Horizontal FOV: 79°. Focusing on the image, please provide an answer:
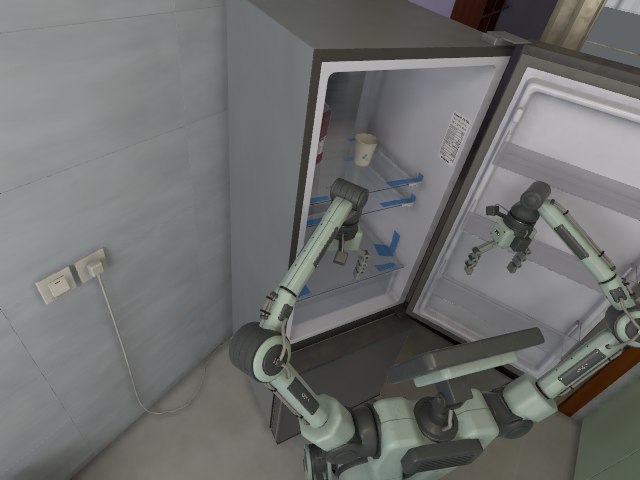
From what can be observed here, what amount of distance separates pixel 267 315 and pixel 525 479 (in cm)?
177.4

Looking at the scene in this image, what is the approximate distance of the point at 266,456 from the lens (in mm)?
1691

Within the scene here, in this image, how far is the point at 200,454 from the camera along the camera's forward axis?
166.2cm

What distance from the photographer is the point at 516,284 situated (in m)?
1.237

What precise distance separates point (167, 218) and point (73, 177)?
14.22 inches

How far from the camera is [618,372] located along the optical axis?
1.746 metres

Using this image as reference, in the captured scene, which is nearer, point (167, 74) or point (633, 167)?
point (633, 167)

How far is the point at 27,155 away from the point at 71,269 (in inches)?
14.01

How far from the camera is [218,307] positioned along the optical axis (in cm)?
186.7

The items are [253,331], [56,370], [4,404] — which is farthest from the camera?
[56,370]

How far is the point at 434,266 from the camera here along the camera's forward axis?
1.361 metres

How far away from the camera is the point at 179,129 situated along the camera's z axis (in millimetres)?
1165

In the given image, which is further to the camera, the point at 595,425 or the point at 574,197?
the point at 595,425

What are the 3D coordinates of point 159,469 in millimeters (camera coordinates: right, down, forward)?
(-657, 939, 1600)

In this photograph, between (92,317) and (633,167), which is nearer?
(633,167)

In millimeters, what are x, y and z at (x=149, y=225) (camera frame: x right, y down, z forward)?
(-544, -46, 1248)

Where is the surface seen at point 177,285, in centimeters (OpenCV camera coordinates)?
(-55.3, 17.7, 151.8)

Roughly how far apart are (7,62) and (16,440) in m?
1.120

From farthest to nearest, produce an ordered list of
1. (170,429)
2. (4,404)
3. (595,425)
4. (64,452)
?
(595,425) → (170,429) → (64,452) → (4,404)

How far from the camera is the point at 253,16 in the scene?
90.0 centimetres

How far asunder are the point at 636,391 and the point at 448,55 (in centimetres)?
170.3

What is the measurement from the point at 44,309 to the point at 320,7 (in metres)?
1.079

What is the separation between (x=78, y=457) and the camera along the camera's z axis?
1.513 meters
